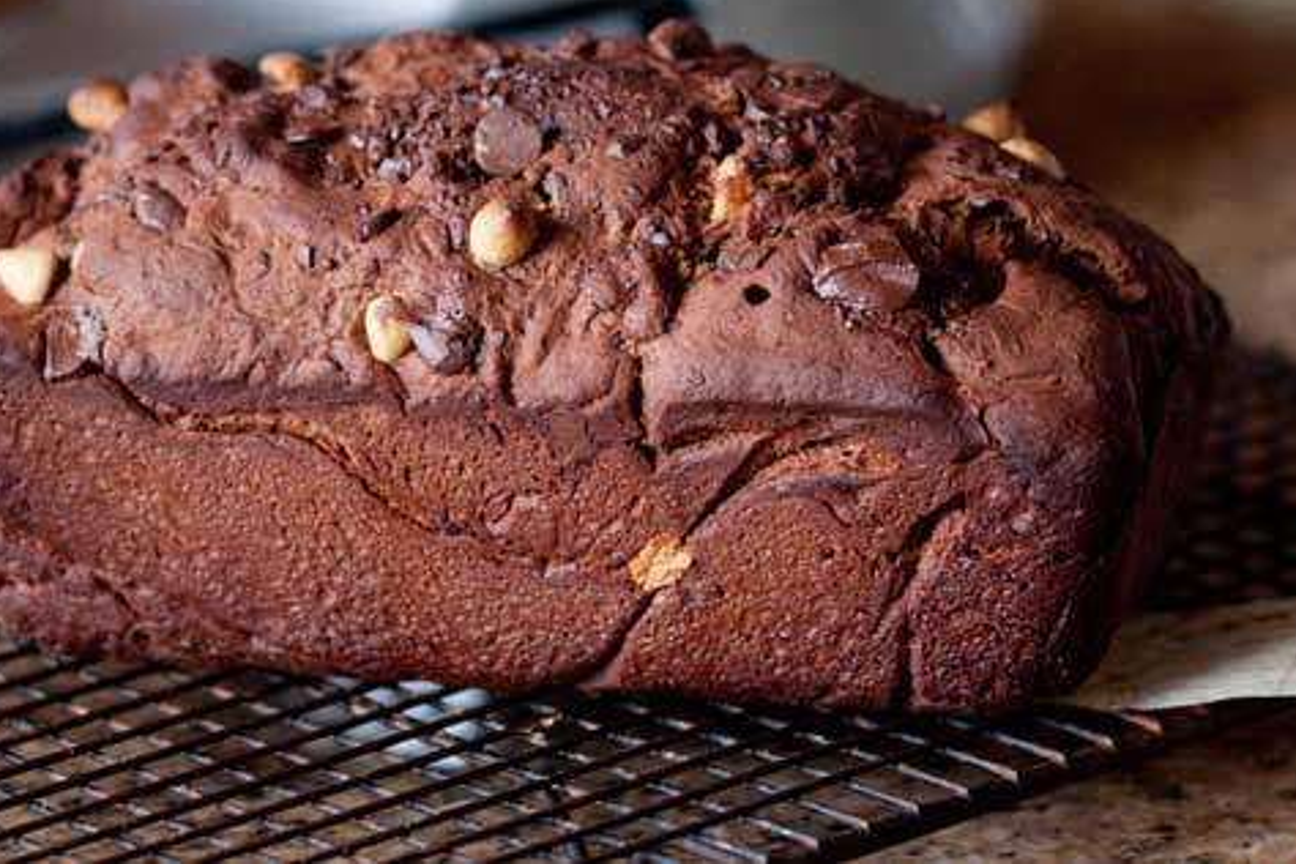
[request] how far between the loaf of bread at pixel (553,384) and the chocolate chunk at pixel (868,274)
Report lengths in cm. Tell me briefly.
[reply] The distance is about 4.9 cm.
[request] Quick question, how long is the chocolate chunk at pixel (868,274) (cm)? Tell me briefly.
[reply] 1.5 cm.
